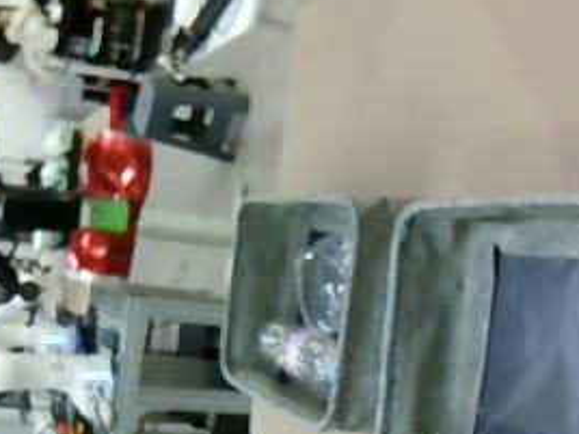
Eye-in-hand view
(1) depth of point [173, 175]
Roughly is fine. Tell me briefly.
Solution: Roughly 4.19 m.
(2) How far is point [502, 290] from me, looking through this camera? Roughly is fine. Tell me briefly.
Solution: Around 0.63 m.
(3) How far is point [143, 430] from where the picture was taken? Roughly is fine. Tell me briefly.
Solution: The depth is 2.60 m.
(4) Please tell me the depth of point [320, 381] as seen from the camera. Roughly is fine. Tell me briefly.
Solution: Around 0.86 m.
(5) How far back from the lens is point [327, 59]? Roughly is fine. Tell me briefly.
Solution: Maybe 0.98 m.
